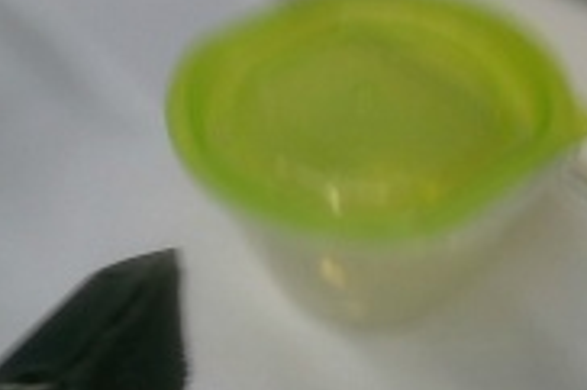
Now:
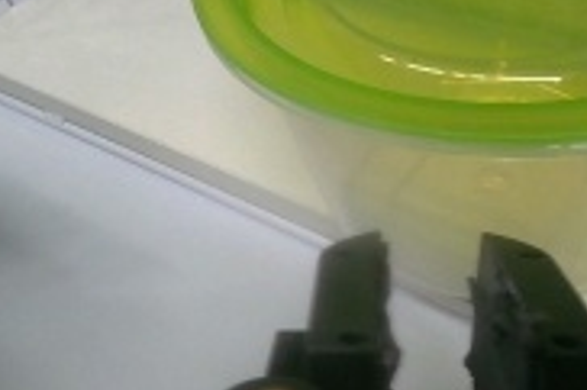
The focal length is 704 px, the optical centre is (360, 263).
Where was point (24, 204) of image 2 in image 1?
hidden
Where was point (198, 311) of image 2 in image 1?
hidden
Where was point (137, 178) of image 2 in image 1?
hidden
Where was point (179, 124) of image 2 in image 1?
hidden
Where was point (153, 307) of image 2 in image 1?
hidden
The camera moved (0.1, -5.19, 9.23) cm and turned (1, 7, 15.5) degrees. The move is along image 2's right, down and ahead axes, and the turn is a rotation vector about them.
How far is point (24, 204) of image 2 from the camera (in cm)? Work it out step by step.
Match in image 1: hidden, so can't triangulate
Depth by eye ≈ 20.7 cm
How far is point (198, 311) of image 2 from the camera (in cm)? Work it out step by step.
Match in image 1: hidden, so can't triangulate
Depth by eye ≈ 17.4 cm
